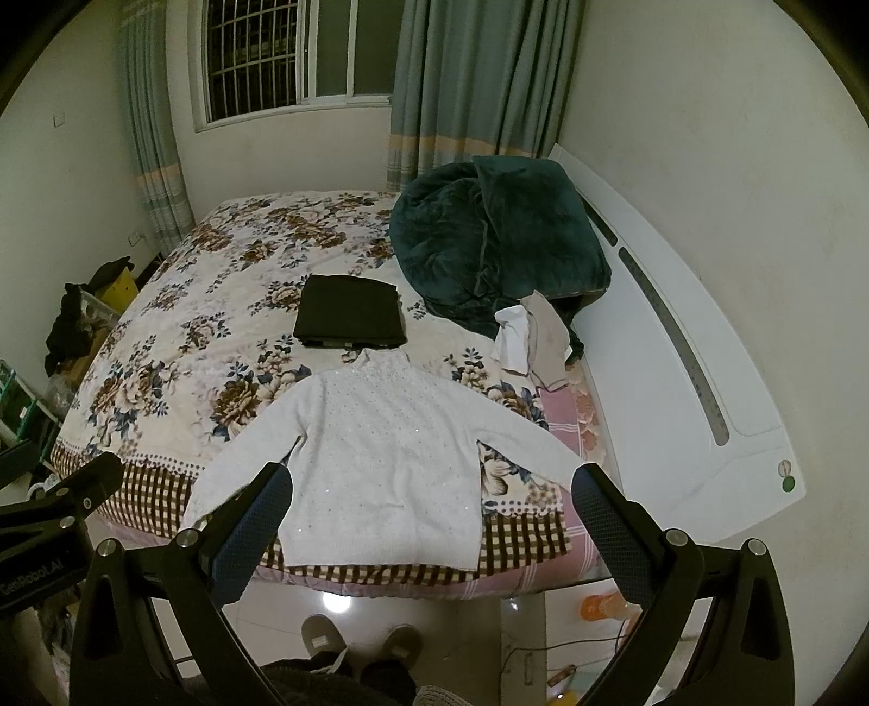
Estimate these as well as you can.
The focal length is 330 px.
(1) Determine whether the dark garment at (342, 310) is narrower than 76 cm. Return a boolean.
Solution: True
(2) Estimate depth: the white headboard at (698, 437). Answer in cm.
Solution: I'd say 52.7 cm.
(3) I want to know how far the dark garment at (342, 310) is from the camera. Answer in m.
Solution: Approximately 0.934 m.
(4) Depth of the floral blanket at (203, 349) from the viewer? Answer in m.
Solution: It's roughly 0.882 m from the lens.
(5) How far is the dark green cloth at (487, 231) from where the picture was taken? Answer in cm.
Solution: 106.2 cm.
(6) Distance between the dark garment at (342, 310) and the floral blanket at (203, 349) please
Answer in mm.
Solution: I'd say 477 mm.
